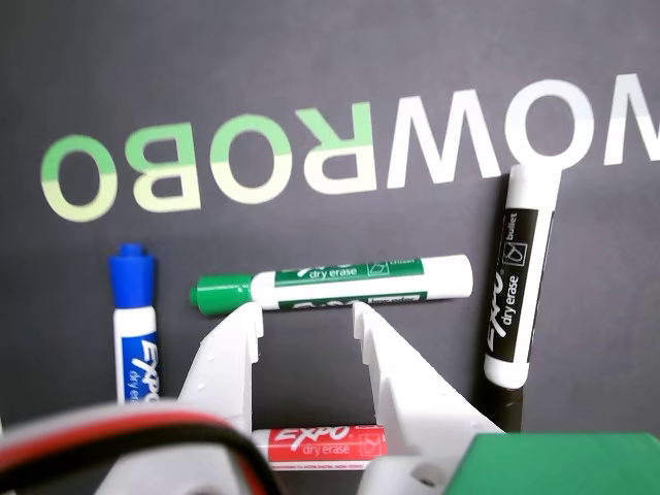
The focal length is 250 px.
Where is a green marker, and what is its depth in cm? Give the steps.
Pixel: (440, 277)
Opposite edges: (191, 298), (471, 275)
Span in the image = √((471 − 191)² + (298 − 275)²) = 281 px
Actual span ≈ 16.2 cm
Depth = focal length × actual span / span in the image = 250 × 16.2 / 281 = 14.4 cm
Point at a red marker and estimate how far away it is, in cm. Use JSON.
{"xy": [326, 448], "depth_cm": 13.8}
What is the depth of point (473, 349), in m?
0.154
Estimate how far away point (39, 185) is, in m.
0.166
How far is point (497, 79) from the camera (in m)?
0.148
